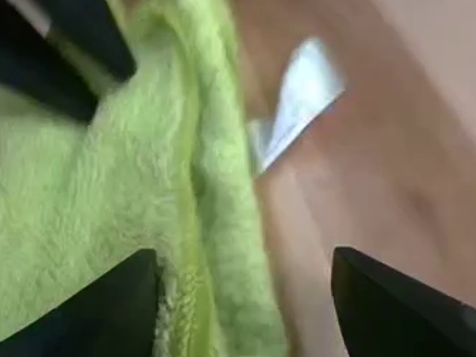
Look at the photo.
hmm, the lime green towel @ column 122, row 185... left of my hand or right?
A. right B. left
B
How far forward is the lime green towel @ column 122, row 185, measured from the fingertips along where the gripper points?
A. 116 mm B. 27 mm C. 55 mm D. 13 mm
B
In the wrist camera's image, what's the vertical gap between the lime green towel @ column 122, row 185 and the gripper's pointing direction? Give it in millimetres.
up by 11 mm
